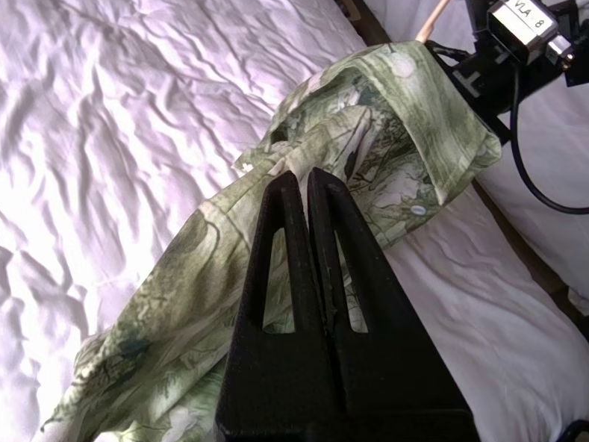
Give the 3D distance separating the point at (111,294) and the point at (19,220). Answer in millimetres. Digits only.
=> 141
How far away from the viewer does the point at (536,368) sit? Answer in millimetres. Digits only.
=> 707
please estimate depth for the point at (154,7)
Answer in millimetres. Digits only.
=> 825
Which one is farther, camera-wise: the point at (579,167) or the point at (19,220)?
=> point at (579,167)
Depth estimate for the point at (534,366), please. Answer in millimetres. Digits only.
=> 709
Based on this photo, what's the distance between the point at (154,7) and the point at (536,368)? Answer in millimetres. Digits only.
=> 831
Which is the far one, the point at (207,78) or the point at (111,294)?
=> point at (207,78)
